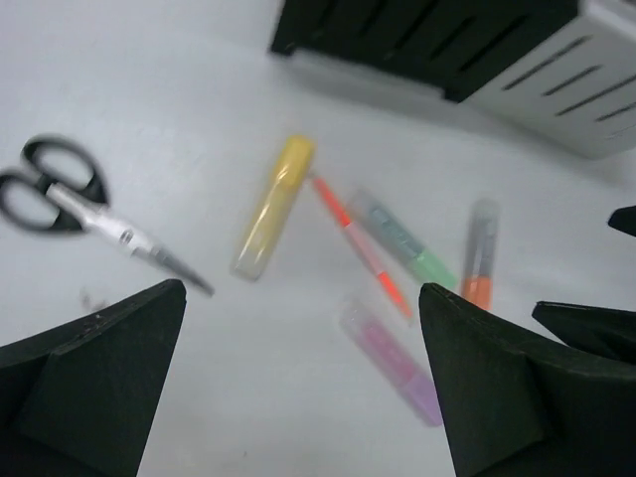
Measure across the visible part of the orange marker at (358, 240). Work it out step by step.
True size ≈ 14.3 cm
Edges: (315, 175), (410, 318)
Apparent size = √((410 - 315)² + (318 - 175)²) = 172 px
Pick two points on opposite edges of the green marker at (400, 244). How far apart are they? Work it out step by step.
True size ≈ 2.2 cm
Edges: (392, 254), (410, 234)
Apparent size = √((410 - 392)² + (254 - 234)²) = 27 px
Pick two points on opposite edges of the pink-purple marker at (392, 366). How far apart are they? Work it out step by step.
True size ≈ 2.6 cm
Edges: (384, 374), (408, 354)
Apparent size = √((408 - 384)² + (374 - 354)²) = 31 px
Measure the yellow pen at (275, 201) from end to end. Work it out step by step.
True size ≈ 11.9 cm
Edges: (243, 277), (304, 137)
Apparent size = √((304 - 243)² + (277 - 137)²) = 153 px
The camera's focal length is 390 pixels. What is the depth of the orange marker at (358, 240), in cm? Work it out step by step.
Depth = focal length · true size / apparent size = 390 · 14.3 / 172 = 32.4 cm
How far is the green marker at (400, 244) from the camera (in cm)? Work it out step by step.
Depth = focal length · true size / apparent size = 390 · 2.2 / 27 = 31.8 cm
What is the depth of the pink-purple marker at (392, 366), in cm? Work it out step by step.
Depth = focal length · true size / apparent size = 390 · 2.6 / 31 = 32.7 cm
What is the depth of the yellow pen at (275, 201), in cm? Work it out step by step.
Depth = focal length · true size / apparent size = 390 · 11.9 / 153 = 30.3 cm
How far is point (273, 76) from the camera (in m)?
0.321
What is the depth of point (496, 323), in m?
0.100
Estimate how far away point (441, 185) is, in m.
0.355
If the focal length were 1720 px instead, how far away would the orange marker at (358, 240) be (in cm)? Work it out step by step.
Depth = focal length · true size / apparent size = 1720 · 14.3 / 172 = 143.0 cm
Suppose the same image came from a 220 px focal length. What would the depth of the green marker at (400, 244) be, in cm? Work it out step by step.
Depth = focal length · true size / apparent size = 220 · 2.2 / 27 = 17.9 cm
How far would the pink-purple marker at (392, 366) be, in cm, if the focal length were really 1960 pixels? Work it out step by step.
Depth = focal length · true size / apparent size = 1960 · 2.6 / 31 = 164.4 cm
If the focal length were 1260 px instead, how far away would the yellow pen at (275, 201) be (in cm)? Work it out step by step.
Depth = focal length · true size / apparent size = 1260 · 11.9 / 153 = 98.0 cm
